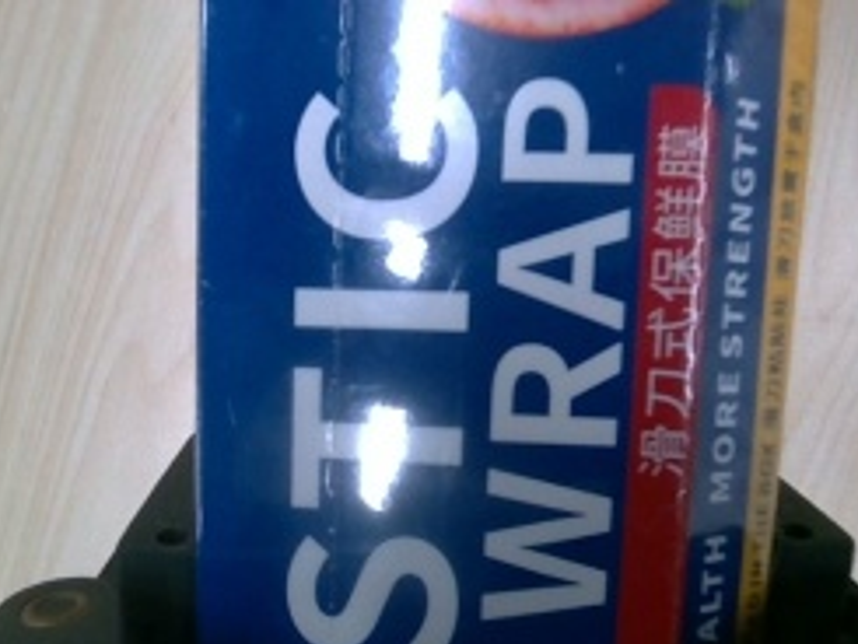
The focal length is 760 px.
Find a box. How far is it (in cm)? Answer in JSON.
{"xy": [499, 218], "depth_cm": 6.3}
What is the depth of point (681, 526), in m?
0.07
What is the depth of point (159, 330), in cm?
21.8
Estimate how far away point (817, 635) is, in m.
0.08
